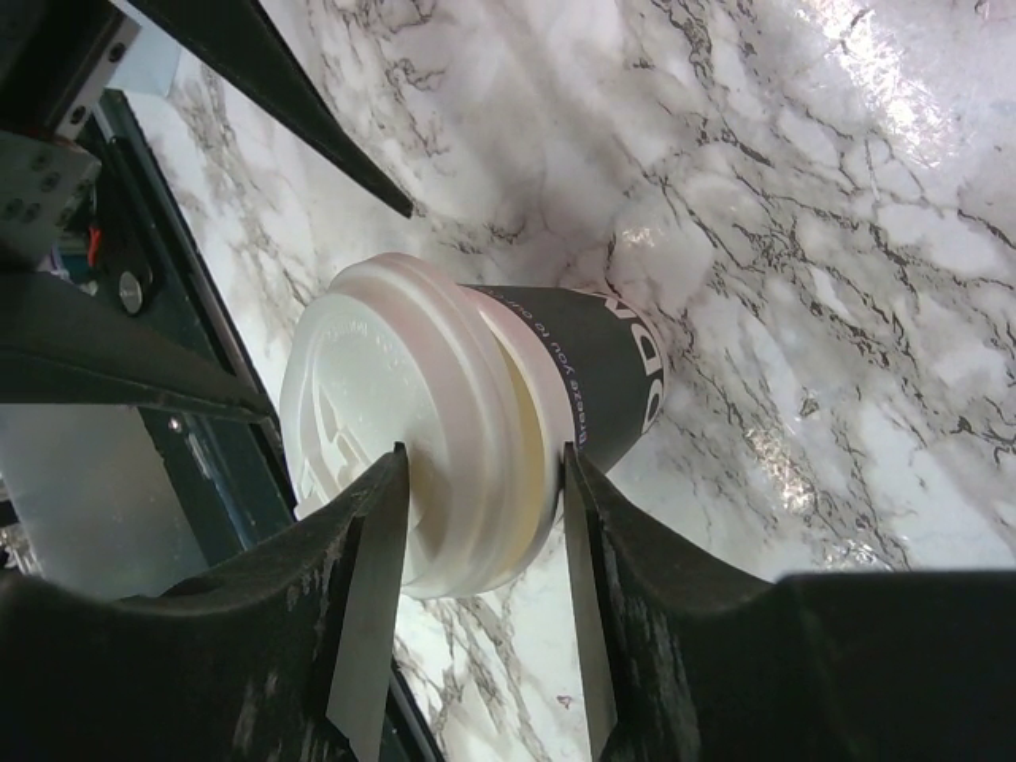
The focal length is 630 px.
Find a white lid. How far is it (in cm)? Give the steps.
Position in the image: (397, 361)
Opposite edges: (368, 261), (435, 595)
Size in the image = √((435 − 368)² + (595 − 261)²) = 341 px
Actual size ≈ 8.3 cm
Depth = focal length × actual size / size in the image = 630 × 8.3 / 341 = 15.3 cm
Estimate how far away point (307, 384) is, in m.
0.167
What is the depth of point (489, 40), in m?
0.252
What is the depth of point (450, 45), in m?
0.263
